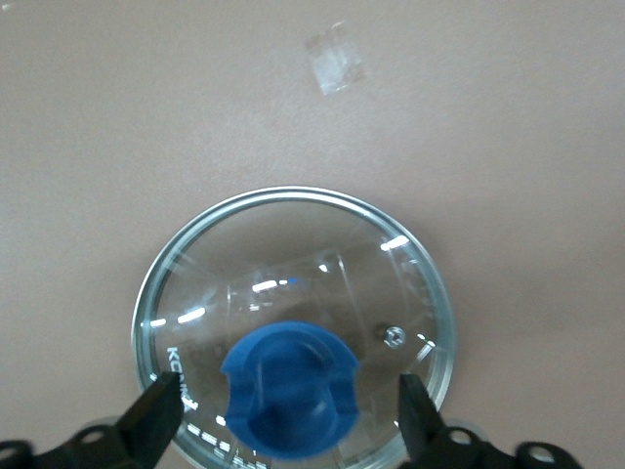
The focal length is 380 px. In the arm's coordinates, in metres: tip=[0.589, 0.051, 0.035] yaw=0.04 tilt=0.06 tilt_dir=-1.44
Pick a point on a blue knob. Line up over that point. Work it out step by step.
Blue knob: at (291, 390)
Where the gripper would land: (291, 381)
Error right in the image ~ 0.000 m
Error up in the image ~ -0.002 m
Image right, in the arm's axes = (cos(yaw), sin(yaw)) = (cos(0.04), sin(0.04)) = (0.999, 0.040)
Image up, in the arm's axes = (-sin(yaw), cos(yaw)) = (-0.040, 0.999)
Move = error right * image right + error up * image up = 0.000 * (0.999, 0.040) + (-0.002) * (-0.040, 0.999) = (0.000, -0.002) m
Target = tip + move = (0.589, 0.051) + (0.000, -0.002) = (0.589, 0.049) m
Distance to move = sqrt(0.000**2 + (-0.002)**2) = 0.002 m
Lined up before the move (within 0.02 m)? 0.002 < 0.02, so yes
